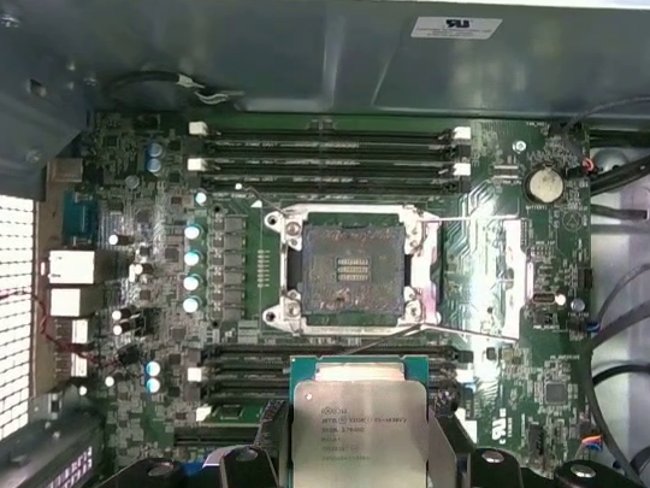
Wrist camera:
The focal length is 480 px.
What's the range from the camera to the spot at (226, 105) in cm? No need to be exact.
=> Roughly 27 cm
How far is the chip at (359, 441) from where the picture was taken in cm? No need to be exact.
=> Roughly 15 cm
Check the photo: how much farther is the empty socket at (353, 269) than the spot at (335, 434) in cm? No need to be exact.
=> Roughly 12 cm
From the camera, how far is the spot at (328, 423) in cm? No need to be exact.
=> Roughly 15 cm
